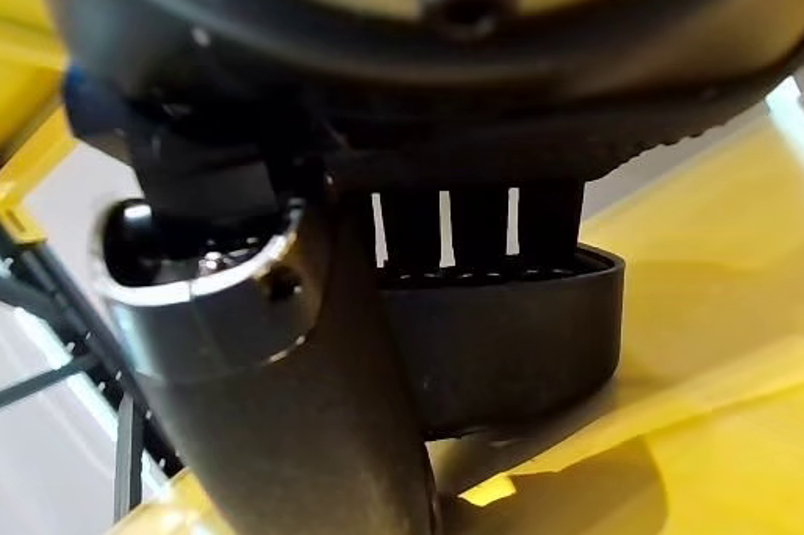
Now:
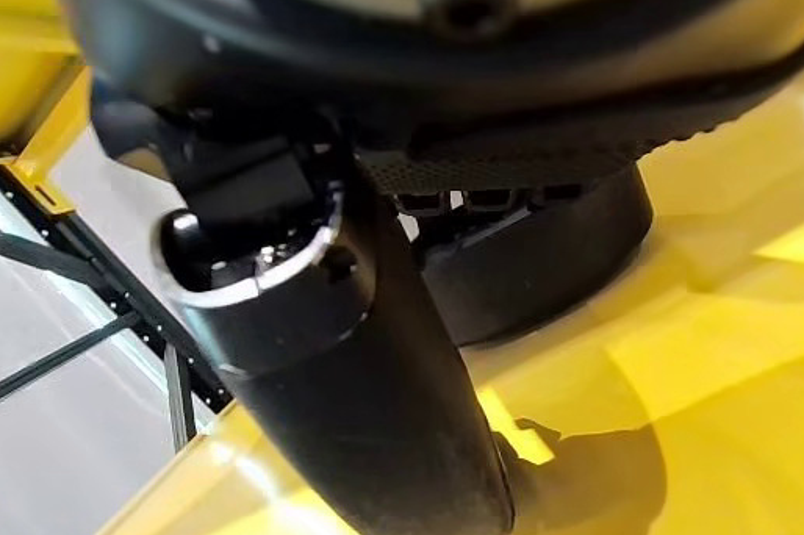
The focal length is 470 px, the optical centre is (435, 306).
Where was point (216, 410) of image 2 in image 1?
[170, 474]
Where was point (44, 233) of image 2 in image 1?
[8, 261]
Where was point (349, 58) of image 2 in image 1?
on the gripper
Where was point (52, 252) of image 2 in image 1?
[11, 281]
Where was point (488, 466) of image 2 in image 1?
on the gripper
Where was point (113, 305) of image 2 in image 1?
[71, 345]
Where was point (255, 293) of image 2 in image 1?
moved
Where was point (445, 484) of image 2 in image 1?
on the gripper
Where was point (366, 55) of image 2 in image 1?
on the gripper
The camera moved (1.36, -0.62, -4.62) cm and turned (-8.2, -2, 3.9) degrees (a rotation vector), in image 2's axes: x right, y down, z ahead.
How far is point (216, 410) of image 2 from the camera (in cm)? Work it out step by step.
Match in image 1: (170, 474)
Lens distortion: small
With the camera's turn undone = (170, 474) rotated by (8.2, 2, -3.9) degrees = (211, 415)
Parallax in x = 211 - 216 = -5 px, too small to triangulate
Depth ≈ 67.6 cm
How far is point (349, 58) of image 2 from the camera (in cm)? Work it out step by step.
Match in image 1: it moves with the camera, so can't triangulate
Depth ≈ 4.9 cm
